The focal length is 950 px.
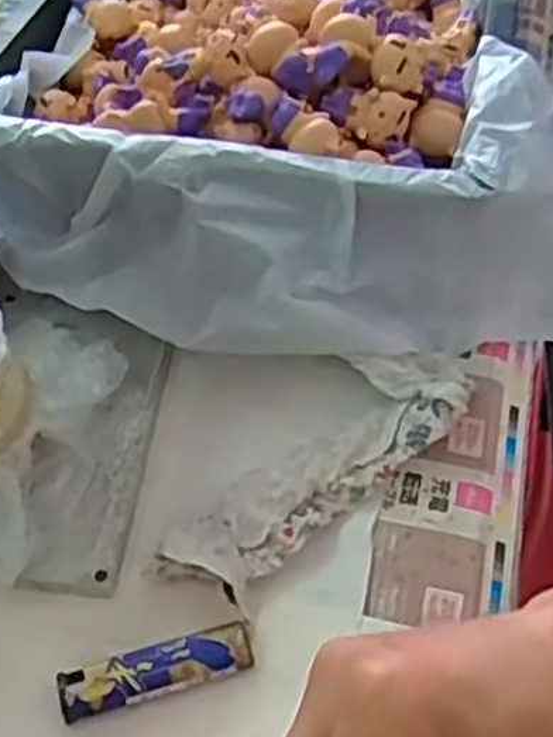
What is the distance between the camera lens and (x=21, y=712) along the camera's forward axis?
1.294 ft

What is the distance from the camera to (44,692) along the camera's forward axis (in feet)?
1.309

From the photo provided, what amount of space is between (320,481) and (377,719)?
0.707ft

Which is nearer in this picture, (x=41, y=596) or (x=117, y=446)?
(x=41, y=596)

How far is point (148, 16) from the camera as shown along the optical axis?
0.641 metres

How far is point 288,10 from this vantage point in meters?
0.550

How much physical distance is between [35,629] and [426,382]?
216mm

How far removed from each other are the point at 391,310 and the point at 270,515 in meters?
0.134

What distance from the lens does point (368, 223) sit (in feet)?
1.545

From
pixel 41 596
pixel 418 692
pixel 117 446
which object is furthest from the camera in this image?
pixel 117 446

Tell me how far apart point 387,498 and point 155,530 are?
0.363 ft

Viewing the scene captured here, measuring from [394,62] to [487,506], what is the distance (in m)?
0.229

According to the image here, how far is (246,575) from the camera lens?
42.2cm

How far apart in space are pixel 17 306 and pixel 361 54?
23.9 centimetres

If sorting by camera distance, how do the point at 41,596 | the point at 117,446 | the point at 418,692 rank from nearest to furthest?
the point at 418,692 < the point at 41,596 < the point at 117,446

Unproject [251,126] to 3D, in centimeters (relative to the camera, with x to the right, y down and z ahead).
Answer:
(-1.3, -12.8, 49.3)

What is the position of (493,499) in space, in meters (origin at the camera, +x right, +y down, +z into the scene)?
(0.100, 0.060, 0.463)

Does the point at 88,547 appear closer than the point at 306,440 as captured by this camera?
Yes

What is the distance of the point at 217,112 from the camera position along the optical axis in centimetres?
50.4

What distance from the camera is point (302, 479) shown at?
45.6 cm

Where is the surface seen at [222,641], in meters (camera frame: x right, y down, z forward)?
(-0.023, 0.113, 0.405)

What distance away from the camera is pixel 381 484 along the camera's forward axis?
18.05 inches

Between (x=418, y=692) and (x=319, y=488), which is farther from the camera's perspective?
(x=319, y=488)
